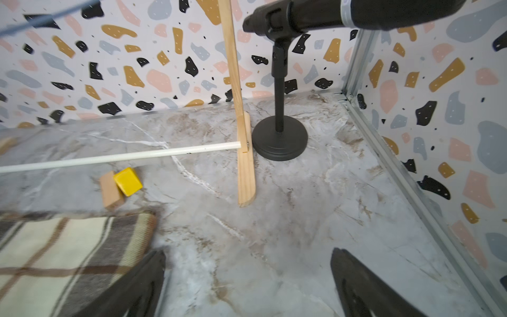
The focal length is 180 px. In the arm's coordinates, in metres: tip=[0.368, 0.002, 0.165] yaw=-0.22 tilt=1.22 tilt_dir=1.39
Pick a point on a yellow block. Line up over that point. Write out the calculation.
Yellow block: at (127, 181)
Going straight down, the gripper lands at: (263, 301)
Error right in the picture ≈ -0.228 m
Error up in the picture ≈ 0.154 m
Picture right, in the arm's axes = (cos(yaw), sin(yaw)) = (cos(-0.22), sin(-0.22)) = (0.976, -0.218)
Picture up, in the arm's axes = (-sin(yaw), cos(yaw)) = (0.218, 0.976)
Move = error right × picture right + error up × picture up = -0.228 × (0.976, -0.218) + 0.154 × (0.218, 0.976) = (-0.189, 0.200) m
New position = tip + move = (0.368, 0.002) + (-0.189, 0.200) = (0.179, 0.202) m
Length of the move = √((-0.189)² + 0.200²) = 0.275 m
Lined up before the move (within 0.02 m)? 0.275 ≥ 0.02, so no
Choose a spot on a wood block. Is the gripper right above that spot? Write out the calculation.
Wood block: at (113, 199)
Going straight down, the gripper lands at: (263, 301)
Error right in the picture ≈ -0.239 m
Error up in the picture ≈ 0.123 m
Picture right, in the arm's axes = (cos(yaw), sin(yaw)) = (cos(-0.22), sin(-0.22)) = (0.976, -0.218)
Picture up, in the arm's axes = (-sin(yaw), cos(yaw)) = (0.218, 0.976)
Move = error right × picture right + error up × picture up = -0.239 × (0.976, -0.218) + 0.123 × (0.218, 0.976) = (-0.206, 0.172) m
New position = tip + move = (0.368, 0.002) + (-0.206, 0.172) = (0.162, 0.174) m
Length of the move = √((-0.206)² + 0.172²) = 0.268 m
Lined up (within 0.02 m)? 0.268 ≥ 0.02, so no
